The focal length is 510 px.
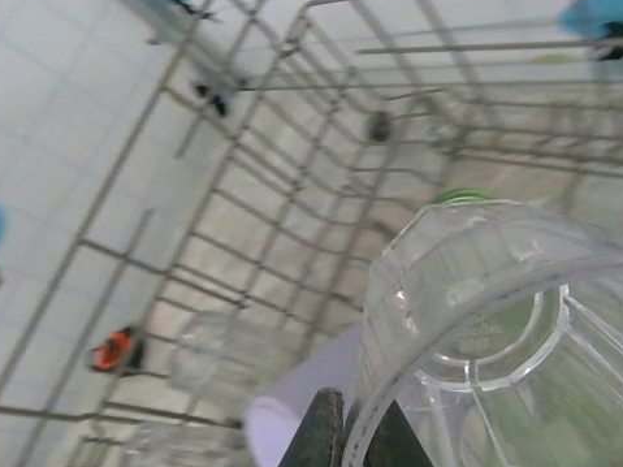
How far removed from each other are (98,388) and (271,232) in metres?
0.322

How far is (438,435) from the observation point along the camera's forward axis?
0.143 m

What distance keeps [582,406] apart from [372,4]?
0.488 m

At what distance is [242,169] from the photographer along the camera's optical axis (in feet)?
2.272

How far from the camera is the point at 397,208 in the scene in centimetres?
49.9

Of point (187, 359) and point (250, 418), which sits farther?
point (187, 359)

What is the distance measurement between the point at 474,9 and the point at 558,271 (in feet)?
1.536

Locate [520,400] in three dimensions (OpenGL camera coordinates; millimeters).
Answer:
(61, -48, -143)

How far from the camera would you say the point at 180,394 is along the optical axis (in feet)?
1.907

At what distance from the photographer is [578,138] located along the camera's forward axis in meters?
0.411

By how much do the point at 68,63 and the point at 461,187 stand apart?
530mm

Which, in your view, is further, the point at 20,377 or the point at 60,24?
the point at 20,377

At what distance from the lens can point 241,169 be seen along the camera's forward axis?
0.693 m

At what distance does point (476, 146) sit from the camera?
1.537 feet

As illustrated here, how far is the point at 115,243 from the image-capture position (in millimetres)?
760

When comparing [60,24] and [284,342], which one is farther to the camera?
[60,24]

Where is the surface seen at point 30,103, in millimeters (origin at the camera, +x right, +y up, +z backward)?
(-351, 163, -653)

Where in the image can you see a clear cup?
(533, 346)
